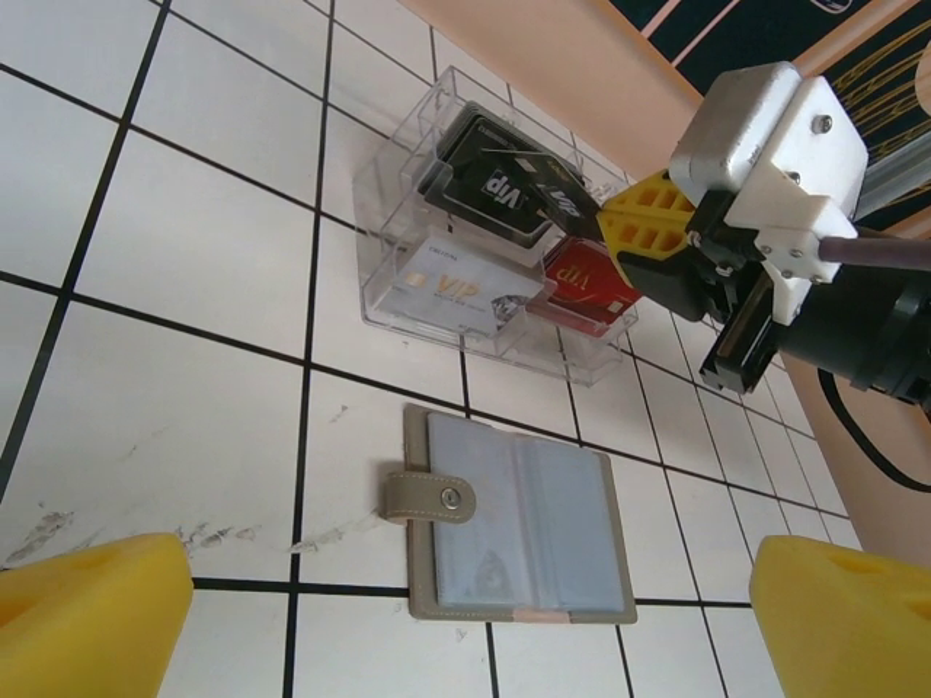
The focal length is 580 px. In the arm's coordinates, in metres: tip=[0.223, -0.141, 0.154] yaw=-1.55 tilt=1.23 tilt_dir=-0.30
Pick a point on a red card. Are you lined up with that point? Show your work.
Red card: at (582, 279)
Spot straight below the gripper: (169, 667)
Offset right in the image: about 0.166 m
Offset up in the image: about 0.227 m
Image right, in the arm's axes = (cos(yaw), sin(yaw)) = (cos(-1.55), sin(-1.55)) = (0.021, -1.000)
Image up, in the arm's axes = (-sin(yaw), cos(yaw)) = (1.000, 0.021)
Move = offset right * image right + offset up * image up = 0.166 * (0.021, -1.000) + 0.227 * (1.000, 0.021) = (0.230, -0.161) m
Goal = tip + move = (0.223, -0.141) + (0.230, -0.161) = (0.453, -0.302) m
Length of the move = sqrt(0.230^2 + (-0.161)^2) = 0.281 m
Lined up (within 0.02 m)? 0.281 >= 0.02, so no
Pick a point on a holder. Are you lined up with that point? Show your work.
Holder: at (524, 531)
Spot straight below the gripper: (169, 667)
Offset right in the image: about 0.155 m
Offset up in the image: about 0.078 m
Image right, in the arm's axes = (cos(yaw), sin(yaw)) = (cos(-1.55), sin(-1.55)) = (0.021, -1.000)
Image up, in the arm's axes = (-sin(yaw), cos(yaw)) = (1.000, 0.021)
Move = offset right * image right + offset up * image up = 0.155 * (0.021, -1.000) + 0.078 * (1.000, 0.021) = (0.081, -0.153) m
Goal = tip + move = (0.223, -0.141) + (0.081, -0.153) = (0.304, -0.294) m
Length of the move = sqrt(0.081^2 + (-0.153)^2) = 0.173 m
Lined up (within 0.02 m)? 0.173 >= 0.02, so no
